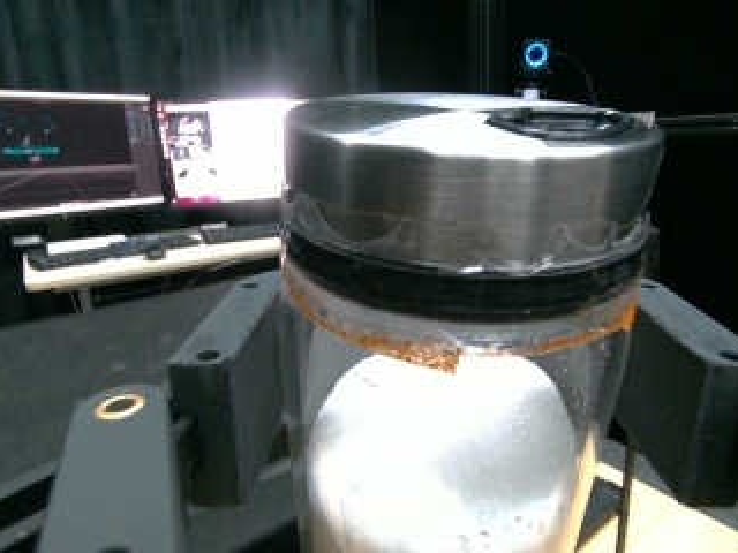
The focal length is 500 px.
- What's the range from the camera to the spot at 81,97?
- Roughly 1888 millimeters from the viewpoint.
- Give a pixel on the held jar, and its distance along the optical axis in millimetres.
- 457,346, 66 millimeters
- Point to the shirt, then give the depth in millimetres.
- The camera can't see the shirt from here.
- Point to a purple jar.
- I can't tell, because I don't see any purple jar.
